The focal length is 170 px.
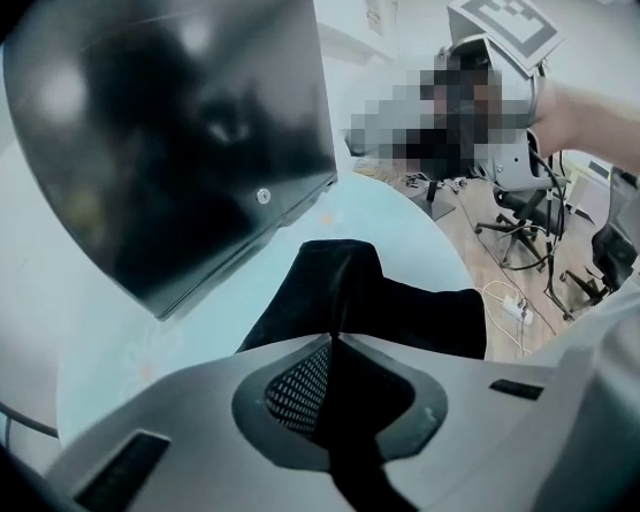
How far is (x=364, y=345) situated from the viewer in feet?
0.29

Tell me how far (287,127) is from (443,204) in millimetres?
1837

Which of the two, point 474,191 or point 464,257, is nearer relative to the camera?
point 464,257

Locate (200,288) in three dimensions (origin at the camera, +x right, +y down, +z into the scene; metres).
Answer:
(-0.158, 0.044, 0.207)

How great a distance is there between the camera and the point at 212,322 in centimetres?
19.9

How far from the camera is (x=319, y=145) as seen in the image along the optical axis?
280 millimetres

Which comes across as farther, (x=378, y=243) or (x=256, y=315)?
(x=378, y=243)

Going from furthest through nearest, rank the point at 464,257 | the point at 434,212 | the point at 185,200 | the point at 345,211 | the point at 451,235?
the point at 434,212 > the point at 451,235 > the point at 464,257 > the point at 345,211 > the point at 185,200

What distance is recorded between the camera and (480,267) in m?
0.91

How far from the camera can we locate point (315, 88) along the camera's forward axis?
215 mm

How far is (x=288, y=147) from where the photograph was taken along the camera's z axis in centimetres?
22.9

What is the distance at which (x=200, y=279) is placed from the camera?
0.664 feet

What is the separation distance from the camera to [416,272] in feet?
0.63

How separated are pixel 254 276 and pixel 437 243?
265 millimetres

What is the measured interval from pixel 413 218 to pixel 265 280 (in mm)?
252

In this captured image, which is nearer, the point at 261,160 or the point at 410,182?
the point at 261,160

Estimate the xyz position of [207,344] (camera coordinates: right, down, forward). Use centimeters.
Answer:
(-13.5, 10.6, 18.0)

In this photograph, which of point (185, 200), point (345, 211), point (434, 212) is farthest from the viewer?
point (434, 212)

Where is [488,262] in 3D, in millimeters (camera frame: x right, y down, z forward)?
(1202, 67, 917)

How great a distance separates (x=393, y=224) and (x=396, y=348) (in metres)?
0.21

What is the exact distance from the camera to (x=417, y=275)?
190 mm

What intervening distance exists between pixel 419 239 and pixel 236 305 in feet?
0.87

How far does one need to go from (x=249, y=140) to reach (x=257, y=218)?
0.334 ft
